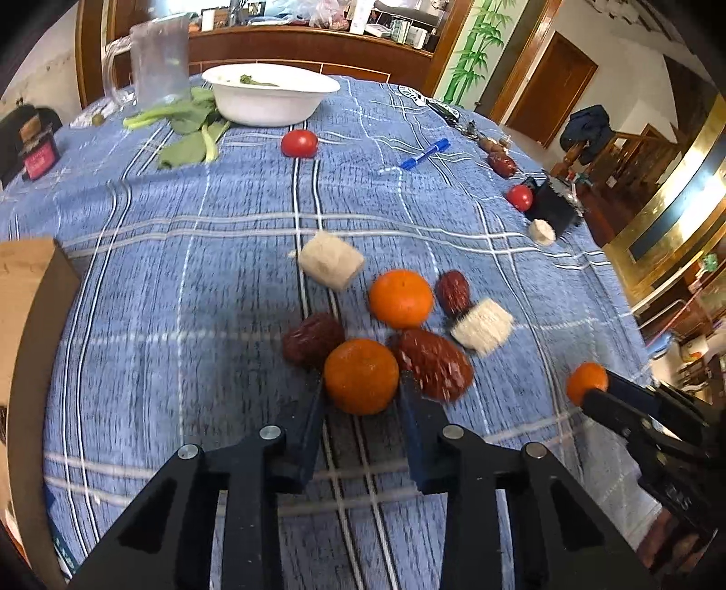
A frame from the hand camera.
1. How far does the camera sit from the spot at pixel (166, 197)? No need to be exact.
about 16 centimeters
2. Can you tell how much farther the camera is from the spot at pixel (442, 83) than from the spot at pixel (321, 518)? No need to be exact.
about 62 centimeters
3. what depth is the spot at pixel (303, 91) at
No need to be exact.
about 20 centimeters
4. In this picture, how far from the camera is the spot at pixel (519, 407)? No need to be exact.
about 14 centimeters
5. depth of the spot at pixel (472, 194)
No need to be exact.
about 25 centimeters
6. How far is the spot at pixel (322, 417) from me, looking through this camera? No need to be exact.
about 10 centimeters
